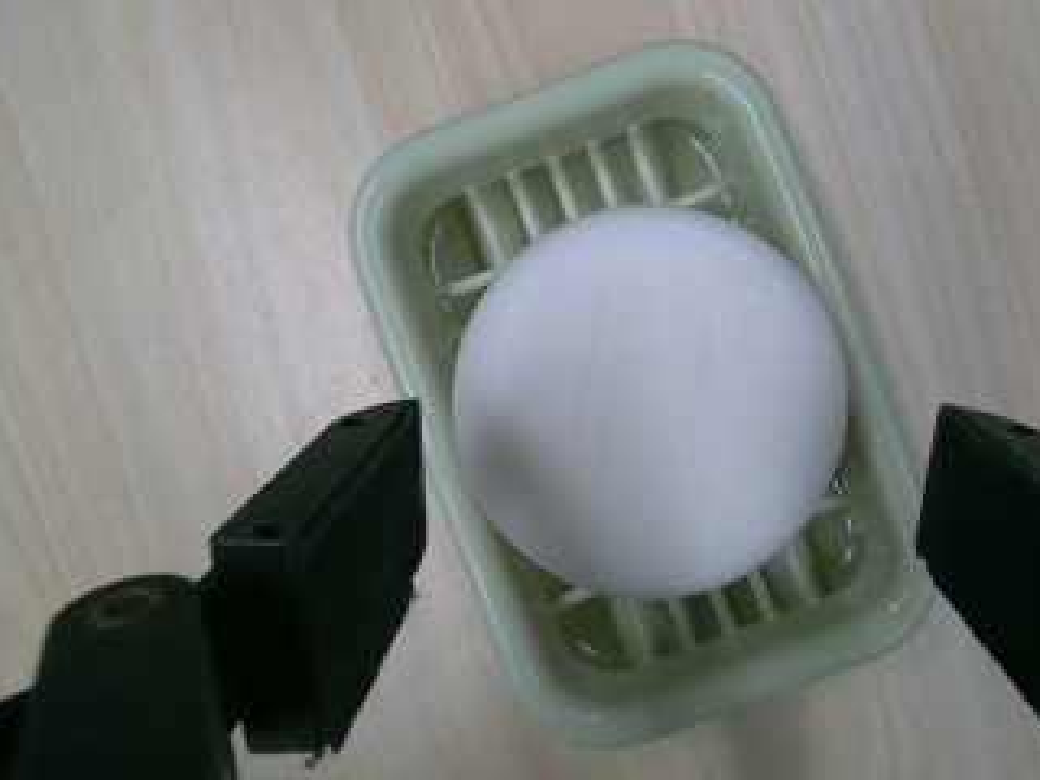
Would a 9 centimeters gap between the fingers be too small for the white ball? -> no
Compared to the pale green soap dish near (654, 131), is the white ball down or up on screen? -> down
